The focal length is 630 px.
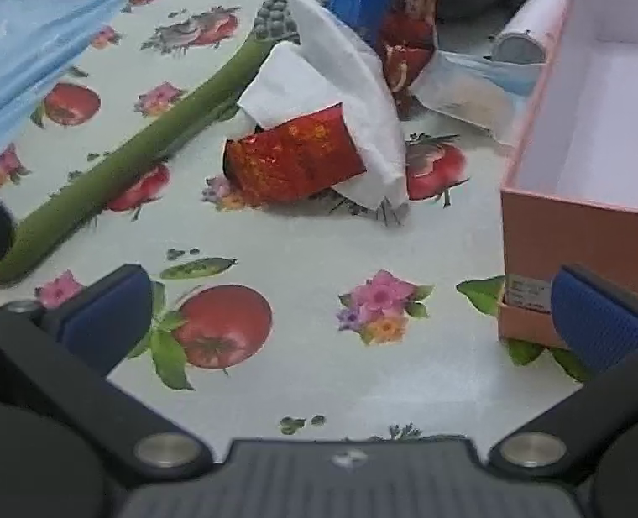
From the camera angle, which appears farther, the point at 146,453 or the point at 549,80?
the point at 549,80

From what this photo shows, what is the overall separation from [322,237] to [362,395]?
0.442ft

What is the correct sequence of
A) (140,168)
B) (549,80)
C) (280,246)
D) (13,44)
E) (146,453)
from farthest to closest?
(13,44) > (140,168) > (280,246) > (549,80) > (146,453)

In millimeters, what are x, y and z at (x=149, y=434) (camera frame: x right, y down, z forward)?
(-20, 21, 70)

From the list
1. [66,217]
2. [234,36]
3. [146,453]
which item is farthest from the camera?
[234,36]

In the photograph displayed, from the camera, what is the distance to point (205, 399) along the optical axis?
377 mm

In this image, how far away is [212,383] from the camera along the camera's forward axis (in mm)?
384

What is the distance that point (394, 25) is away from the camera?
49.0 cm

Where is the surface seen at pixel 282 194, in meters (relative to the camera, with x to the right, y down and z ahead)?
(-0.027, -0.047, 0.458)

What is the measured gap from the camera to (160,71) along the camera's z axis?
652 mm

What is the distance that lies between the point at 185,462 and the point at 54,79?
2.400 feet

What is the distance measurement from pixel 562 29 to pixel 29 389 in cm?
37.0

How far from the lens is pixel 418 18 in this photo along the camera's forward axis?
1.561ft

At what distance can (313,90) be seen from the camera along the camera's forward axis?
1.495 feet

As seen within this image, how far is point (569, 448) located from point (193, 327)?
0.37 metres

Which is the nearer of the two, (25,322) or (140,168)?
(25,322)

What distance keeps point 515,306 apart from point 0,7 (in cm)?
101.3

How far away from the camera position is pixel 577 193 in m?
0.41

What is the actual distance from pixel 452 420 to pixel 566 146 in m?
0.22

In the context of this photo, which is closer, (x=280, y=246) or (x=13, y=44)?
(x=280, y=246)

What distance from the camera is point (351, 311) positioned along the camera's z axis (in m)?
0.40

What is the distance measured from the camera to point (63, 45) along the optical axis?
736 millimetres

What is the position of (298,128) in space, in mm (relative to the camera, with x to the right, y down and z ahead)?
(-15, -93, 437)
